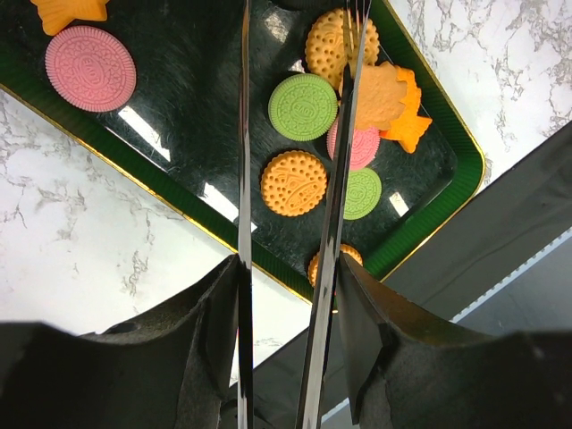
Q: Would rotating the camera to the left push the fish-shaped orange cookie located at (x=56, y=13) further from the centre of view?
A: no
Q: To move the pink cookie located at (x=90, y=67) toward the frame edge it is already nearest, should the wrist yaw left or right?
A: right
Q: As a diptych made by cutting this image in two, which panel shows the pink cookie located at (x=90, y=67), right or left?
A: left
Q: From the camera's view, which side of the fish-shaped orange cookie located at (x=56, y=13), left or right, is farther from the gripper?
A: left
